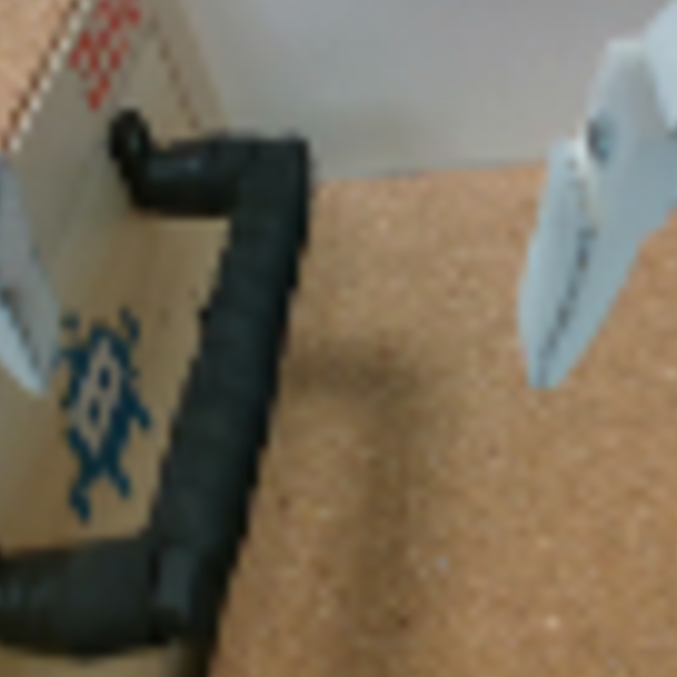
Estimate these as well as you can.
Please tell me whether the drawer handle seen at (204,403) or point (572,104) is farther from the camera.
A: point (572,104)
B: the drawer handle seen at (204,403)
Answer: A
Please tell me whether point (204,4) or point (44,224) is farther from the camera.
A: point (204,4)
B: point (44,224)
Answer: A
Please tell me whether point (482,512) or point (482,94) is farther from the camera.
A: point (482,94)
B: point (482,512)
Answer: A
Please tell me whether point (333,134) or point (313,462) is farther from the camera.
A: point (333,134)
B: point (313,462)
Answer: A
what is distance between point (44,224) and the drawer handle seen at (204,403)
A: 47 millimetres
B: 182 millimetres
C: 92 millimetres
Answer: C
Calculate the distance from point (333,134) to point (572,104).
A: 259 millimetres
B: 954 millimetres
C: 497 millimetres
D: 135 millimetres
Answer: D
